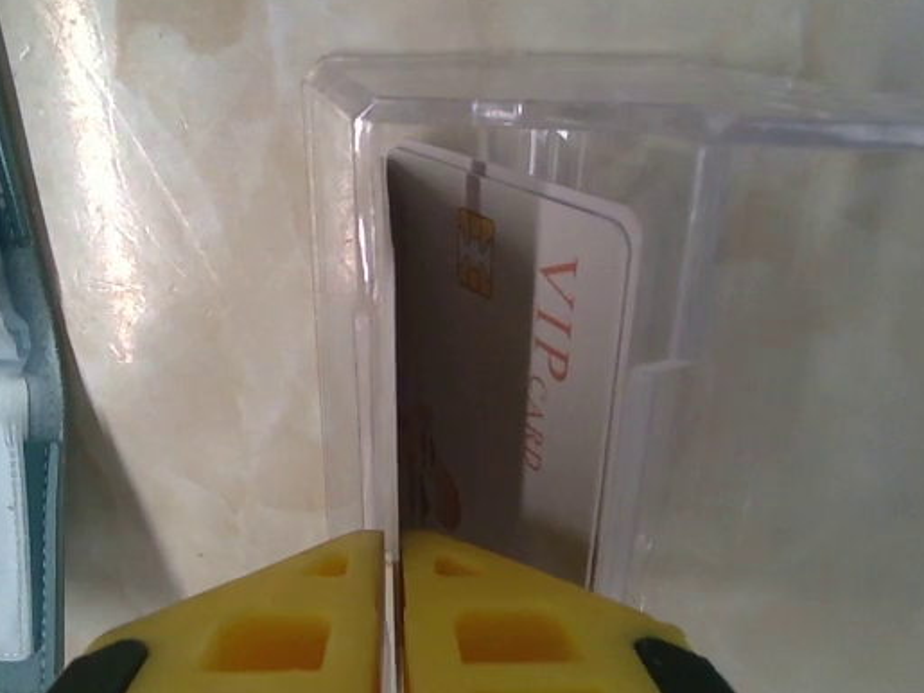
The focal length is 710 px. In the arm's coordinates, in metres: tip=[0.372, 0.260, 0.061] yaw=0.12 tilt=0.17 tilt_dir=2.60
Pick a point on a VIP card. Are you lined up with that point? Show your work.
VIP card: pixel (533, 381)
Going straight down, the gripper lands at: (407, 493)
Gap right in the image ≈ 0.017 m
Gap up in the image ≈ 0.026 m
Image right, in the arm's axes = (cos(yaw), sin(yaw)) = (cos(0.12), sin(0.12)) = (0.993, 0.120)
Image up, in the arm's axes = (-sin(yaw), cos(yaw)) = (-0.120, 0.993)
Move = gap right × image right + gap up × image up = 0.017 × (0.993, 0.120) + 0.026 × (-0.120, 0.993) = (0.014, 0.028) m
Goal = tip + move = (0.372, 0.260) + (0.014, 0.028) = (0.386, 0.288) m
Distance to move = √(0.014² + 0.028²) = 0.031 m
Lined up (within 0.02 m)? 0.031 ≥ 0.02, so no
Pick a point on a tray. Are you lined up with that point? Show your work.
Tray: pixel (336, 309)
Going straight down, the gripper lands at: (407, 493)
Gap right in the image ≈ -0.017 m
Gap up in the image ≈ 0.016 m
Image right, in the arm's axes = (cos(yaw), sin(yaw)) = (cos(0.12), sin(0.12)) = (0.993, 0.120)
Image up, in the arm's axes = (-sin(yaw), cos(yaw)) = (-0.120, 0.993)
Move = gap right × image right + gap up × image up = -0.017 × (0.993, 0.120) + 0.016 × (-0.120, 0.993) = (-0.019, 0.014) m
Goal = tip + move = (0.372, 0.260) + (-0.019, 0.014) = (0.353, 0.274) m
Distance to move = √((-0.019)² + 0.014²) = 0.024 m
Lined up (within 0.02 m)? 0.024 ≥ 0.02, so no
